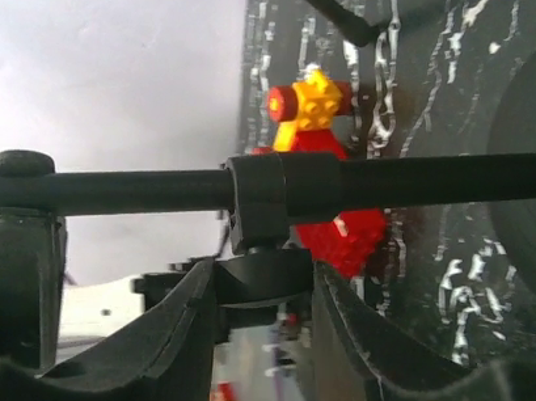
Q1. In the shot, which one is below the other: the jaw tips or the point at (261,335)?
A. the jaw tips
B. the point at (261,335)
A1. B

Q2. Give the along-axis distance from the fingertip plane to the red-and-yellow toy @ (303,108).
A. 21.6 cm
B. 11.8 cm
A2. A

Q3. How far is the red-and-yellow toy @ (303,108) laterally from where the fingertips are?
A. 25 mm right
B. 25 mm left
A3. A

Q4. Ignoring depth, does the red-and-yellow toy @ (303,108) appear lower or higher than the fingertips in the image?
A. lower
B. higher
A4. B

